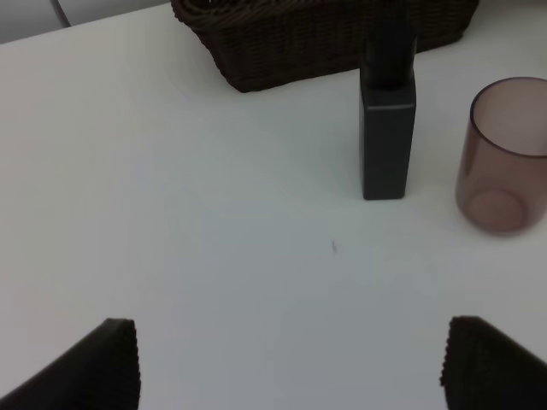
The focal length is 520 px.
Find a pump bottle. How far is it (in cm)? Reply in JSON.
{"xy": [389, 137], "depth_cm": 36.3}
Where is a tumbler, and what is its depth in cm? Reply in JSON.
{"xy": [504, 157], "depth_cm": 31.5}
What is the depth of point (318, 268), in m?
0.396
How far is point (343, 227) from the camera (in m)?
0.414
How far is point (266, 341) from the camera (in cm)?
36.7
